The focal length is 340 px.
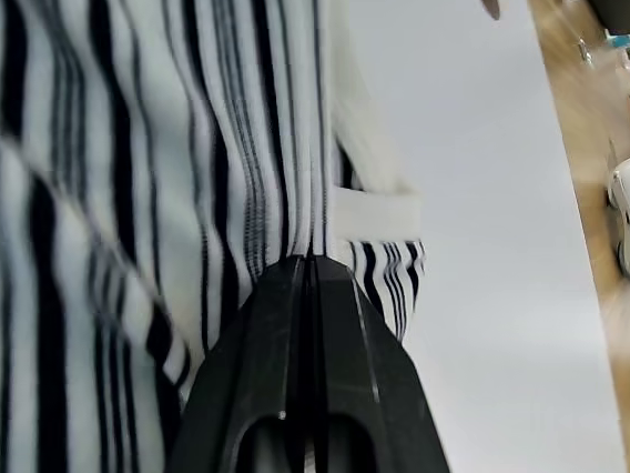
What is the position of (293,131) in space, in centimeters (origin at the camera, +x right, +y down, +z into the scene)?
(-0.7, -3.3, 10.6)

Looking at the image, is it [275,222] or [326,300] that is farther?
[275,222]

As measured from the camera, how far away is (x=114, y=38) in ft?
0.325

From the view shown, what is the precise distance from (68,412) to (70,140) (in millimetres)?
70

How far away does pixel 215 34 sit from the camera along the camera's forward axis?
107 millimetres

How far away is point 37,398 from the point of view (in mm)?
79

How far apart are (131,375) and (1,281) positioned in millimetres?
38

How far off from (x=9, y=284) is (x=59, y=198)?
0.024 m

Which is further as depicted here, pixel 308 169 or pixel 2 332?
pixel 308 169

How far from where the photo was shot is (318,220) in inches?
4.34

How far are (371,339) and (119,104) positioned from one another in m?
0.093

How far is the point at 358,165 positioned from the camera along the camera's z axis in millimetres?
129

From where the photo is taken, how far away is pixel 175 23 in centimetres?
10.5

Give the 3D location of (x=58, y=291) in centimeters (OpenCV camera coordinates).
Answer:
(-6.4, 1.4, 8.3)

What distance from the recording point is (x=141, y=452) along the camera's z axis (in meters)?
0.085

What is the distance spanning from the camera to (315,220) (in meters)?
0.109

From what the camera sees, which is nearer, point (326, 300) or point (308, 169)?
point (326, 300)

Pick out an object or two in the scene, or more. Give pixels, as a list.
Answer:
- white trim band (375, 208)
